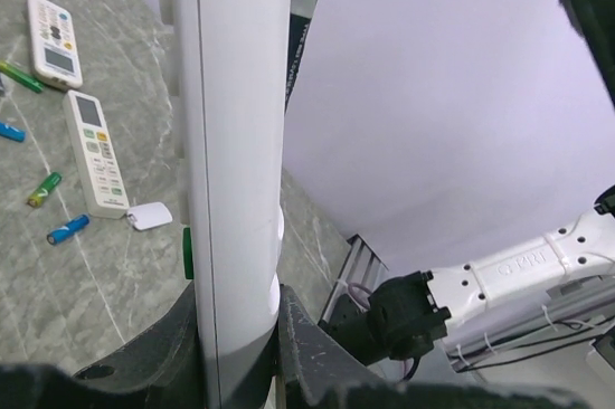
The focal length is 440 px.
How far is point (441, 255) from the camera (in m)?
0.784
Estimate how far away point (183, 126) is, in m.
0.072
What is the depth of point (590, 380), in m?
0.772
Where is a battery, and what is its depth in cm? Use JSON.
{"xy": [37, 197], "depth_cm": 37.3}
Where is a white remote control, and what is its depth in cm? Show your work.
Location: (104, 191)
Edges: (76, 158), (113, 149)
Size in pixels = √((113 - 76)² + (158 - 149)²) = 38 px
Real size ≈ 3.8 cm
Depth = focal length × real size / size in pixels = 440 × 3.8 / 38 = 44.0 cm
